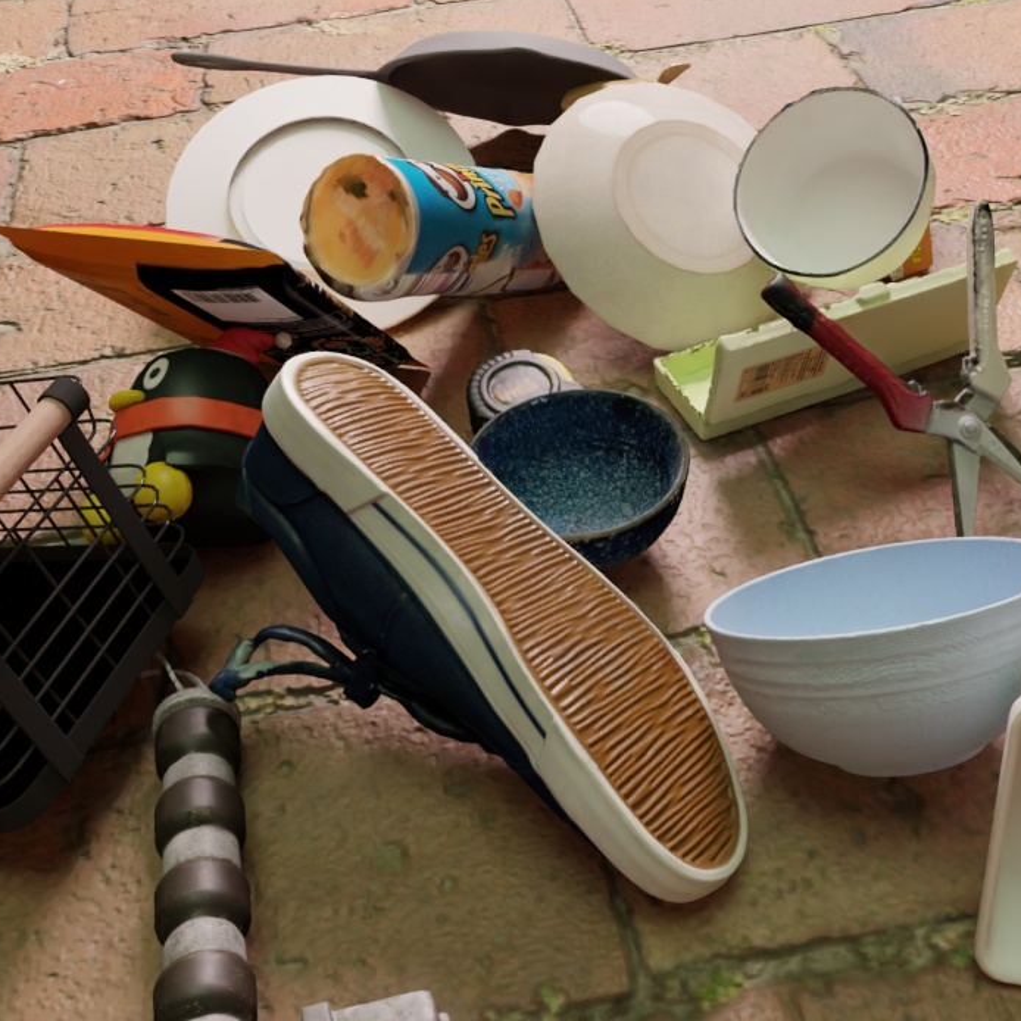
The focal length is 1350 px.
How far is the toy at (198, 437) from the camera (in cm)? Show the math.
Endpoints: (232, 329), (232, 546)
Actual size: about 11.5 cm
Apparent size = 546 - 329 = 217 px
Depth = focal length * actual size / apparent size = 1350 * 11.5 / 217 = 71.5 cm
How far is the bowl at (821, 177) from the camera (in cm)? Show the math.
Endpoints: (833, 87), (833, 289)
Actual size: about 11.9 cm
Apparent size = 289 - 87 = 202 px
Depth = focal length * actual size / apparent size = 1350 * 11.9 / 202 = 79.5 cm
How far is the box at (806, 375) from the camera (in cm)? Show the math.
Endpoints: (661, 394), (1012, 274)
Actual size: about 21.3 cm
Apparent size = sqrt((1012 - 661)^2 + (394 - 274)^2) = 371 px
Depth = focal length * actual size / apparent size = 1350 * 21.3 / 371 = 77.5 cm
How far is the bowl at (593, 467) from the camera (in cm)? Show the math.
Endpoints: (506, 409), (650, 547)
Actual size: about 10.3 cm
Apparent size = sqrt((650 - 506)^2 + (547 - 409)^2) = 199 px
Depth = focal length * actual size / apparent size = 1350 * 10.3 / 199 = 69.9 cm
